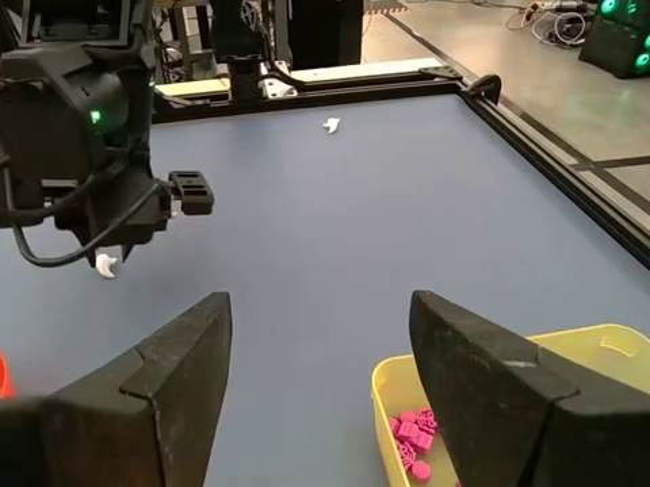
The end effector reaches the yellow tray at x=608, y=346 with its fingertips after moving 21.7 centimeters right, 12.0 centimeters down and 16.2 centimeters forward.
